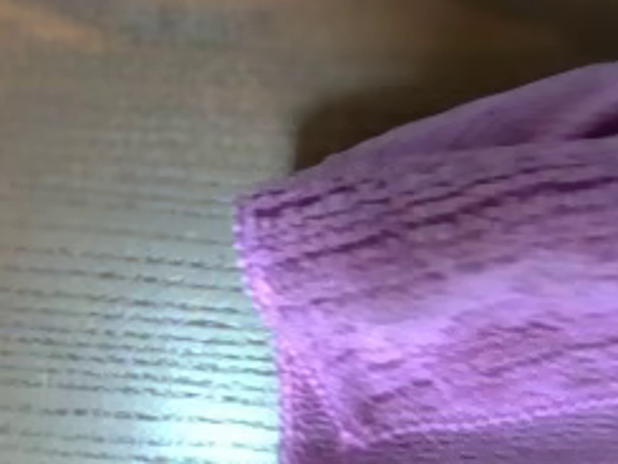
Seen from the camera, point (435, 263) lies at a depth of 126 mm.
Looking through the camera, point (271, 172) is about 164 mm away.
The picture puts point (523, 145) at a depth of 125 mm.
